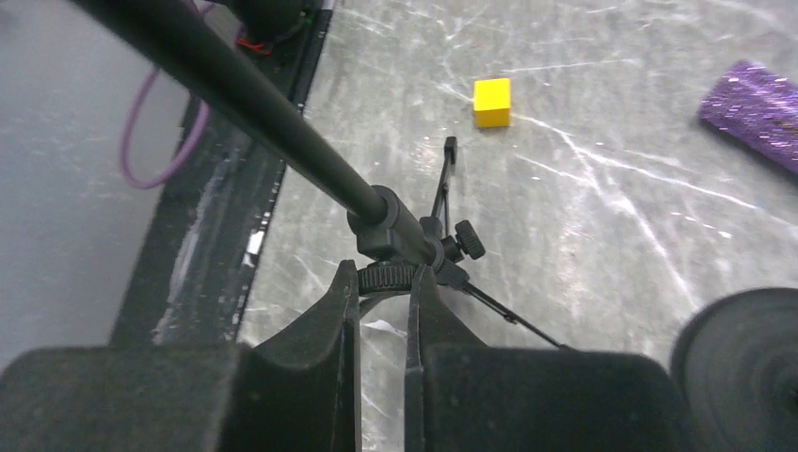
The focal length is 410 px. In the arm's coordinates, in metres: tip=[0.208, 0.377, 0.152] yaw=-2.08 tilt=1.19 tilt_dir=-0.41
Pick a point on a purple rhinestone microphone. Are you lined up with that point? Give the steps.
Purple rhinestone microphone: pixel (749, 105)
Going straight down, the gripper lands at: (390, 275)
Error right in the picture ≈ 0.189 m
Error up in the picture ≈ 0.113 m
Picture right, in the arm's axes = (cos(yaw), sin(yaw)) = (cos(-2.08), sin(-2.08)) = (-0.487, -0.873)
Picture up, in the arm's axes = (-sin(yaw), cos(yaw)) = (0.873, -0.487)
Move = error right · picture right + error up · picture up = 0.189 · (-0.487, -0.873) + 0.113 · (0.873, -0.487) = (0.007, -0.220) m
New position = tip + move = (0.208, 0.377) + (0.007, -0.220) = (0.215, 0.157) m
Distance to move = √(0.007² + (-0.220)²) = 0.220 m
Lined up (within 0.02 m)? 0.220 ≥ 0.02, so no
